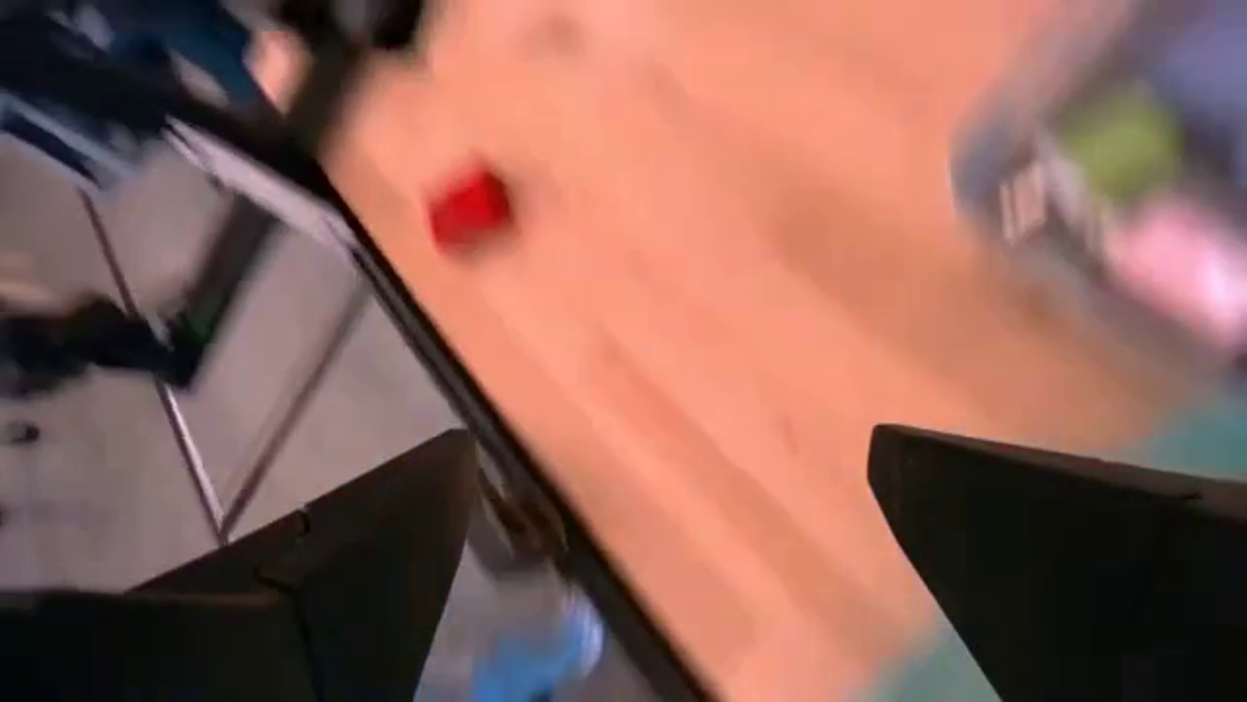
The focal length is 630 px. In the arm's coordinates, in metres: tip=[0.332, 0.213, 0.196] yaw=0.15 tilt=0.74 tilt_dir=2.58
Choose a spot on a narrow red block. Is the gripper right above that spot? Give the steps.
Narrow red block: pixel (470, 213)
Where the gripper would land: (914, 429)
Offset right in the picture ≈ -0.266 m
Offset up in the picture ≈ 0.141 m
Picture right, in the arm's axes = (cos(yaw), sin(yaw)) = (cos(0.15), sin(0.15)) = (0.989, 0.149)
Picture up, in the arm's axes = (-sin(yaw), cos(yaw)) = (-0.149, 0.989)
Move = offset right × picture right + offset up × picture up = -0.266 × (0.989, 0.149) + 0.141 × (-0.149, 0.989) = (-0.284, 0.100) m
New position = tip + move = (0.332, 0.213) + (-0.284, 0.100) = (0.048, 0.313) m
Length of the move = √((-0.284)² + 0.100²) = 0.301 m
Lined up (within 0.02 m)? 0.301 ≥ 0.02, so no
